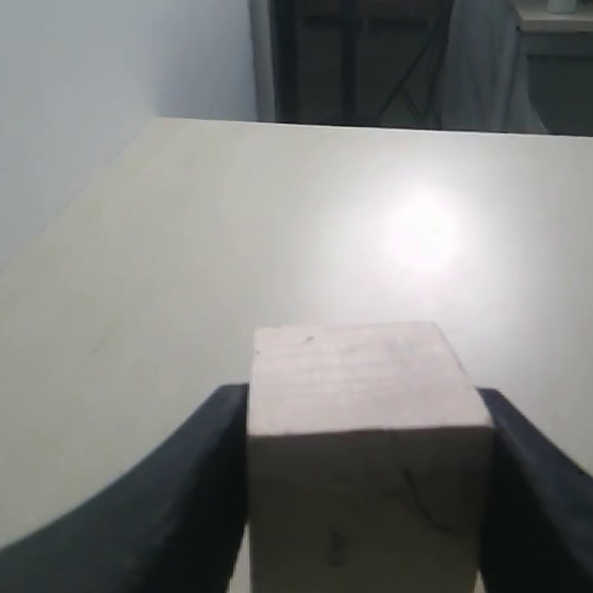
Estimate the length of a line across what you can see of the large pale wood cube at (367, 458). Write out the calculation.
True size ≈ 3.9 cm
Endpoints: (248, 458), (488, 458)
Size in the image = 488 - 248 = 240 px
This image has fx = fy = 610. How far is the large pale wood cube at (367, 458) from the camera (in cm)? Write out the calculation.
Depth = focal length × true size / size in the image = 610 × 3.9 / 240 = 9.9 cm
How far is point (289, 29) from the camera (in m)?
1.593
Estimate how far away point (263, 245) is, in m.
0.614
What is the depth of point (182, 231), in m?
0.632
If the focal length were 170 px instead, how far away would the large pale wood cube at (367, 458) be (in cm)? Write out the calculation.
Depth = focal length × true size / size in the image = 170 × 3.9 / 240 = 2.8 cm
